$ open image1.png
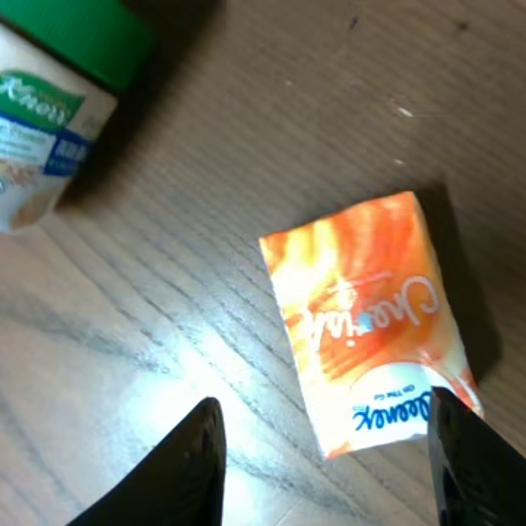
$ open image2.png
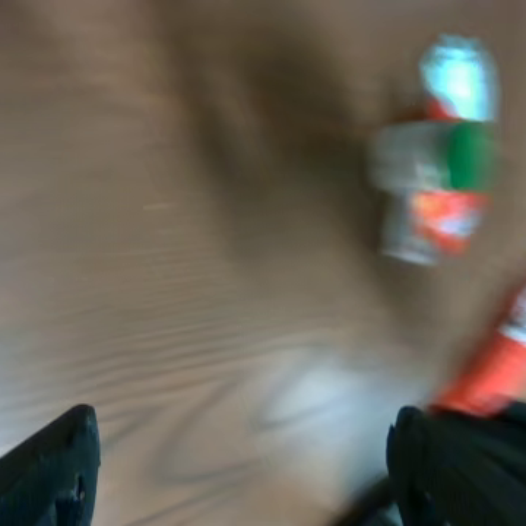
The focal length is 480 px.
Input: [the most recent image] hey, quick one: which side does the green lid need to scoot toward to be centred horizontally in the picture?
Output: Left
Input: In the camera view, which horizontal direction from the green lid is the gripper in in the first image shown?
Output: Right
